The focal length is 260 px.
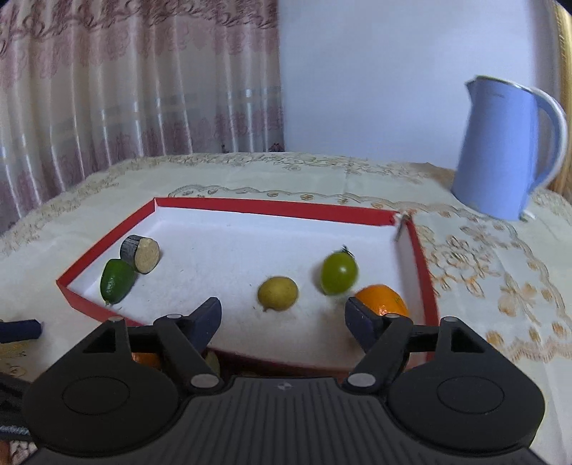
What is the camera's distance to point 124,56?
2.070 ft

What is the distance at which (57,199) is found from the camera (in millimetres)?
473

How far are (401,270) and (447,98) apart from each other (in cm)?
90.1

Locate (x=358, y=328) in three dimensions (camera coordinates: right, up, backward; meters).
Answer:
(0.032, -0.039, -0.107)

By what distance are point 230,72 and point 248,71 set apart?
96mm

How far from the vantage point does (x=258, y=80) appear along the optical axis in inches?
44.03

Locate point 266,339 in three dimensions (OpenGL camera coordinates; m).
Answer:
(-0.013, -0.073, -0.184)

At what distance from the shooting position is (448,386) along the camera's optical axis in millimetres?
47

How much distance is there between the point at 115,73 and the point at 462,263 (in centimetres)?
105.9

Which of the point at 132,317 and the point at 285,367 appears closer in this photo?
the point at 285,367

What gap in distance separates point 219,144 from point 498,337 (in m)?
1.127

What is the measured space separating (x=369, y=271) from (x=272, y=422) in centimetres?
21.4

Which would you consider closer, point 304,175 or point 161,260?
point 161,260

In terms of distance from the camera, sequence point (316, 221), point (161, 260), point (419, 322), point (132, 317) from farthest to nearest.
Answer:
point (316, 221)
point (161, 260)
point (132, 317)
point (419, 322)

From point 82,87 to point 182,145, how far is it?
0.473 m

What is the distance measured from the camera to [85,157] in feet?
2.210

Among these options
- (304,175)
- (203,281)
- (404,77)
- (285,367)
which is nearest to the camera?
(285,367)

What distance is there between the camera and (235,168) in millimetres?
518

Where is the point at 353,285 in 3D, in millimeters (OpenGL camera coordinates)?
(61, -42, -226)

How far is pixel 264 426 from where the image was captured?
4.2 centimetres

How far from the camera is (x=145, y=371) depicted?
0.179ft

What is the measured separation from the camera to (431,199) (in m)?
0.383

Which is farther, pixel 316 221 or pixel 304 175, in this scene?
pixel 304 175
